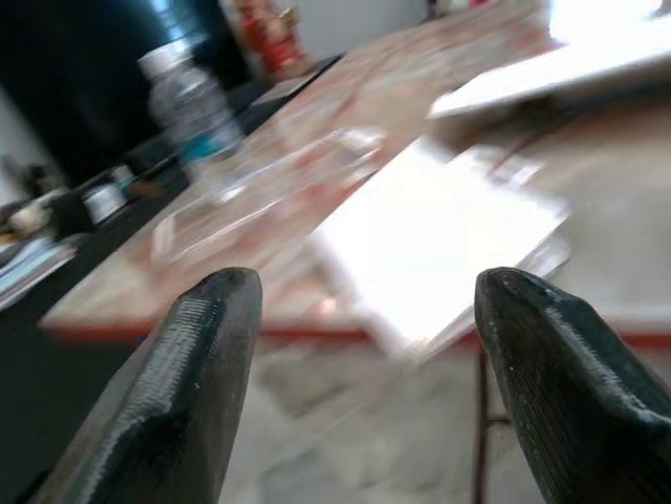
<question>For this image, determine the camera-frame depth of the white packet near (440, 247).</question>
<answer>207 mm</answer>
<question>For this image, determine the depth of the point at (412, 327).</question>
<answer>187 mm</answer>
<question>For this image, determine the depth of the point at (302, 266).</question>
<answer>266 mm</answer>
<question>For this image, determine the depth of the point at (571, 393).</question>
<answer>63 mm</answer>
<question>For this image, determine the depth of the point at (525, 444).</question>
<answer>80 mm</answer>
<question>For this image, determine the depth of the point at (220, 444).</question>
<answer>71 mm</answer>
